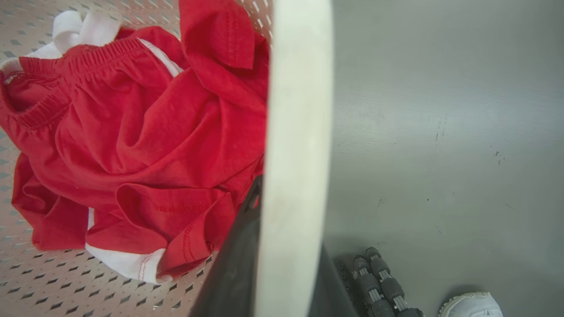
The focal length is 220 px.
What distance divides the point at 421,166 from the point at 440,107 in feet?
0.28

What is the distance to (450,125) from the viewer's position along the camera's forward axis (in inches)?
11.57

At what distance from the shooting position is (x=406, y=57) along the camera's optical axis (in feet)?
0.98

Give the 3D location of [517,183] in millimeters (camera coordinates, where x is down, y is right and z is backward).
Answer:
(10, 319, -282)

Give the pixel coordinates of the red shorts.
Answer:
[132,132]

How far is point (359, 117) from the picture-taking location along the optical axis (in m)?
0.32

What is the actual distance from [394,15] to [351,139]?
18.1 centimetres

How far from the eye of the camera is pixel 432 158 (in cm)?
30.3

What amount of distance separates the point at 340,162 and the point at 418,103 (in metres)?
0.13

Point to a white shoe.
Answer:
[471,304]

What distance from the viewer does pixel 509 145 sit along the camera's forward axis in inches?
11.10

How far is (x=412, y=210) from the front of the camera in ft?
1.03

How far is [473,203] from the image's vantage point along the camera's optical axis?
11.59 inches

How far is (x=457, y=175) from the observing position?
0.976ft

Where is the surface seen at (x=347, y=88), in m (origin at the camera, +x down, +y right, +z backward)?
(-0.130, 0.095, -0.319)

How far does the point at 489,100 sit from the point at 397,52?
0.14m
